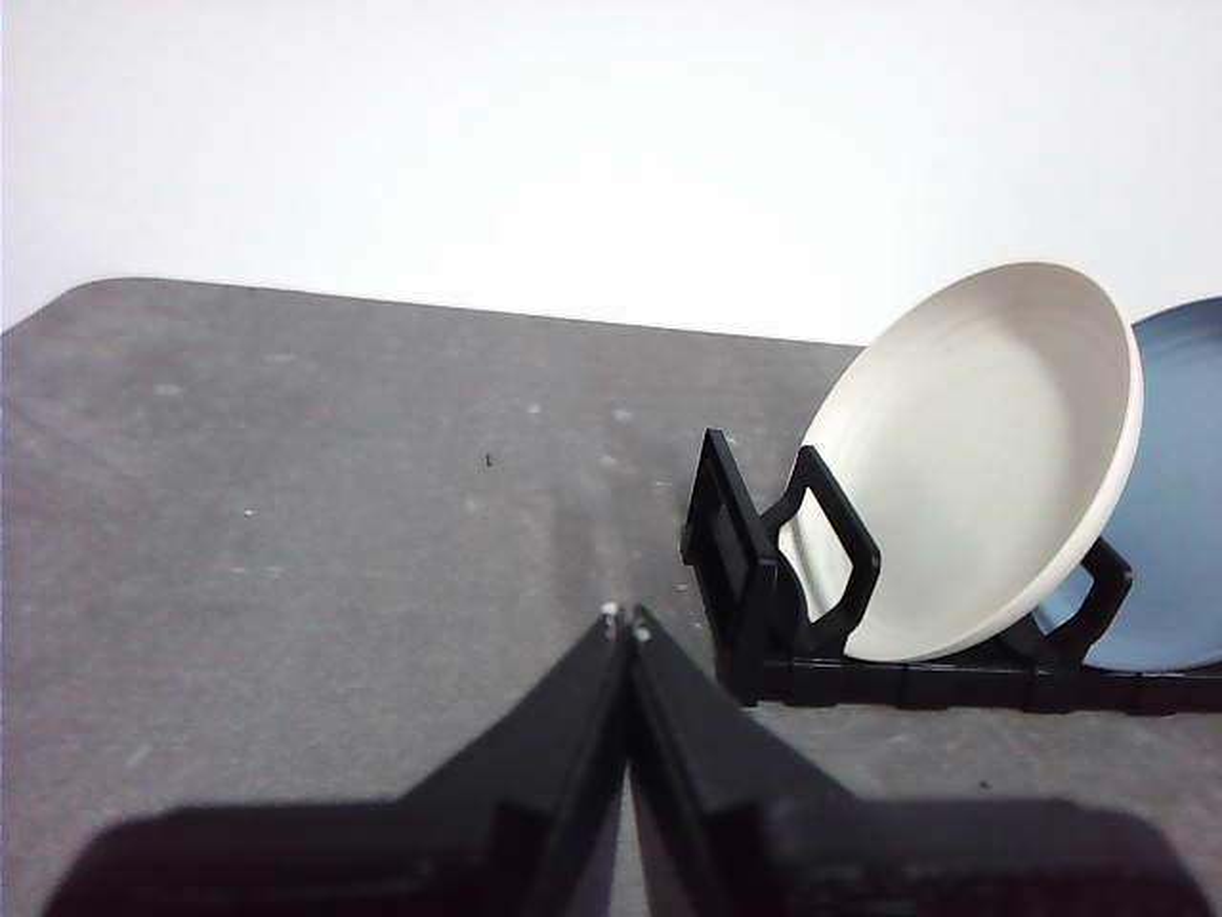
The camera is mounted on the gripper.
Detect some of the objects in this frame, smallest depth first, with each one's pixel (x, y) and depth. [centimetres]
black dish rack: [766, 644]; 40.5 cm
white plate: [988, 438]; 41.8 cm
blue plate: [1167, 520]; 43.7 cm

